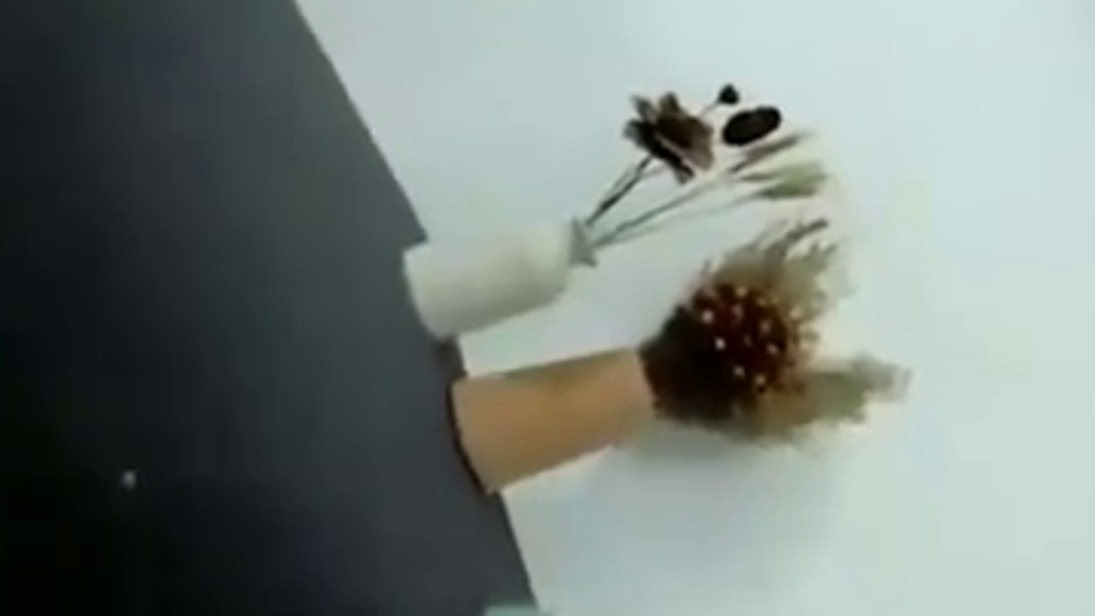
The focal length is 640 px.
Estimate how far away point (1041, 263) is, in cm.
56.0
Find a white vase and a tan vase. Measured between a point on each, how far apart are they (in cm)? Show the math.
White vase: at (471, 288), depth ≈ 45.1 cm
Tan vase: at (532, 419), depth ≈ 43.6 cm
Difference in the image plane ≈ 10.0 cm
Depth difference = 45.1 - 43.6 = 1.5 cm
Total distance = sqrt(difference in the image plane^2 + depth difference^2) = sqrt(10.0^2 + 1.5^2) = 10.1 cm
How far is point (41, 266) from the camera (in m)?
0.086
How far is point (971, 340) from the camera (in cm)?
55.0
